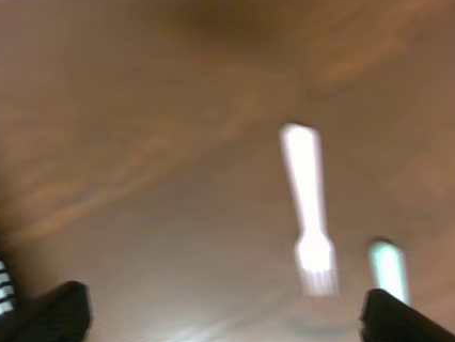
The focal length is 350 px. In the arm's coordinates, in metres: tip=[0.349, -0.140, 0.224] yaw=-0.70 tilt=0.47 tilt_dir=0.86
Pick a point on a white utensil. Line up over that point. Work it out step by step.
White utensil: pixel (315, 252)
Going straight down, the gripper lands at: (223, 232)
Gap right in the picture ≈ 0.088 m
Gap up in the picture ≈ -0.019 m
Picture right, in the arm's axes = (cos(yaw), sin(yaw)) = (cos(-0.70), sin(-0.70)) = (0.765, -0.644)
Picture up, in the arm's axes = (-sin(yaw), cos(yaw)) = (0.644, 0.765)
Move = gap right × picture right + gap up × picture up = 0.088 × (0.765, -0.644) + (-0.019) × (0.644, 0.765) = (0.055, -0.071) m
Target = tip + move = (0.349, -0.140) + (0.055, -0.071) = (0.404, -0.211) m
Length of the move = √(0.055² + (-0.071)²) = 0.090 m
Already lined up (within 0.02 m)? 0.090 ≥ 0.02, so no
